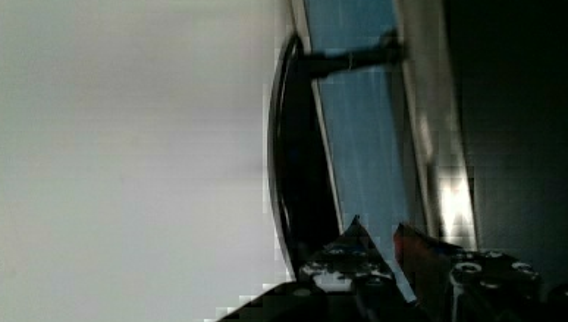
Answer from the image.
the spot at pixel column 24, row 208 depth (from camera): 37.3 centimeters.
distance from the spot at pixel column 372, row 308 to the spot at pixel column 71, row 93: 35.8 centimeters.
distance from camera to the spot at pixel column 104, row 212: 38.4 centimeters.
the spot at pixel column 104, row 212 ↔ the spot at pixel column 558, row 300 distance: 35.7 centimeters.
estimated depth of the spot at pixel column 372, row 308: 8.5 centimeters.
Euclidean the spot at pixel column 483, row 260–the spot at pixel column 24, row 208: 36.2 centimeters.
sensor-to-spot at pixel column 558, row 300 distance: 9.2 centimeters.
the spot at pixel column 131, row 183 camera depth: 38.6 centimeters.
